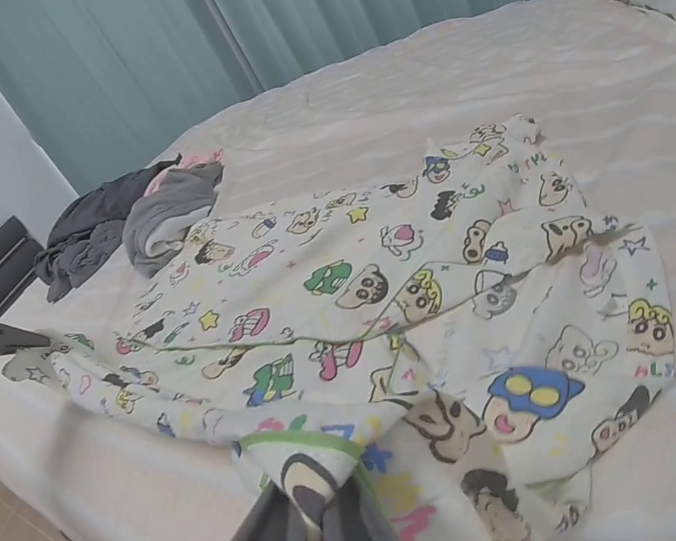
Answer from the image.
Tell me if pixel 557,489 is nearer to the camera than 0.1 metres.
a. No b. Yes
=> a
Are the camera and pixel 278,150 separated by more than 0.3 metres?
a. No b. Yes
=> b
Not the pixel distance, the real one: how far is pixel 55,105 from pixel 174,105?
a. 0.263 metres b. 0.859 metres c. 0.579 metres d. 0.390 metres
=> b
